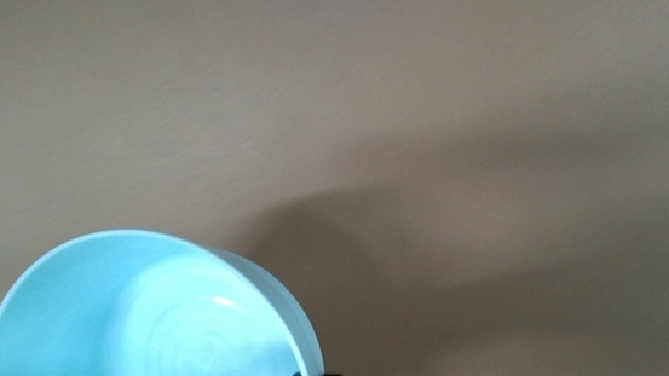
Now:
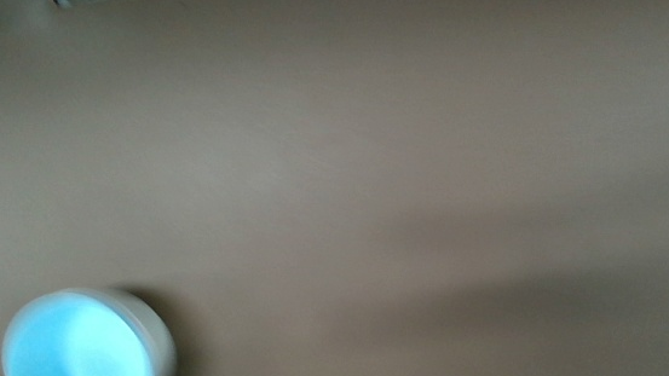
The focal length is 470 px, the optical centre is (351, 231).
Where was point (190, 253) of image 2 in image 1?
[4, 271]
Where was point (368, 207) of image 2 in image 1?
[260, 185]
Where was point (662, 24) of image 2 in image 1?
out of view
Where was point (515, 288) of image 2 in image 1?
[504, 302]
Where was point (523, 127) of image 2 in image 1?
[506, 31]
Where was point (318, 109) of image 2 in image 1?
[163, 27]
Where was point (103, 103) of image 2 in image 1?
out of view
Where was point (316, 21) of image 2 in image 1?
out of view
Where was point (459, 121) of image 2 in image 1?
[396, 29]
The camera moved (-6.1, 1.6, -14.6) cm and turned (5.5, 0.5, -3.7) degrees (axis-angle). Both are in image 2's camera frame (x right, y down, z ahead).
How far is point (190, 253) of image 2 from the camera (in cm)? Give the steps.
In image 1: (4, 271)
Lens distortion: small
Without the rotation = (4, 271) rotated by (-5.5, -0.5, 3.7) degrees = (-9, 294)
Shift in x = -9 - 190 = -199 px
Pixels from centre = -9 - 351 = -360 px
Depth = (focal length * move right - pixels from centre * move ahead) / shift = (470 * (-6.1) - (-360) * (-14.6)) / (-199) = (-2867 - 5256) / (-199) = -8123 / (-199) = 40.8 cm
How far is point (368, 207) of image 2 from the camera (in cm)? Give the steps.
In image 1: (260, 185)
Lens distortion: small
Without the rotation = (260, 185) rotated by (-5.5, -0.5, 3.7) degrees = (258, 224)
Shift in x = 258 - 368 = -110 px
Pixels from centre = 258 - 351 = -93 px
Depth = (focal length * move right - pixels from centre * move ahead) / shift = (470 * (-6.1) - (-93) * (-14.6)) / (-110) = (-2867 - 1357.8) / (-110) = -4224.8 / (-110) = 38.4 cm
